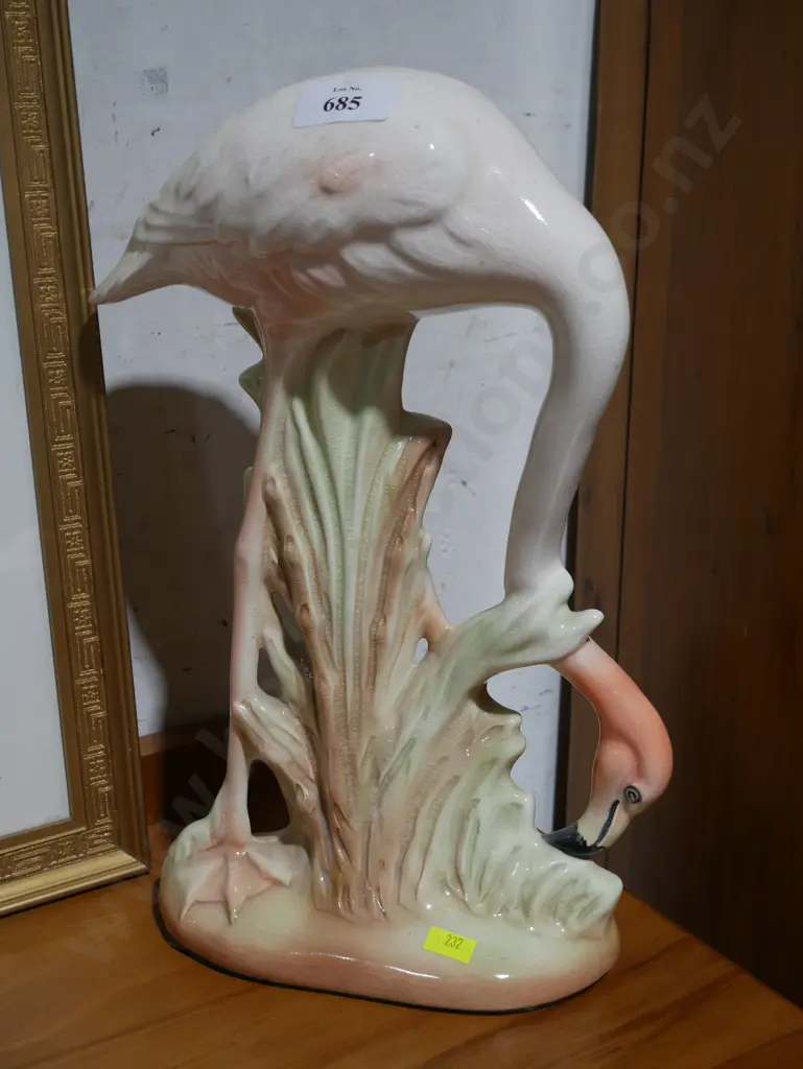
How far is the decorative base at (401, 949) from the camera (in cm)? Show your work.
Edge pixels: (158, 920), (616, 960)
True span ~ 22.0 cm
Apparent span = sqrt((616 - 158)**2 + (960 - 920)**2) = 460 px
Focal length ~ 1600 px
Depth = focal length * true span / apparent span = 1600 * 22.0 / 460 = 76.5 cm
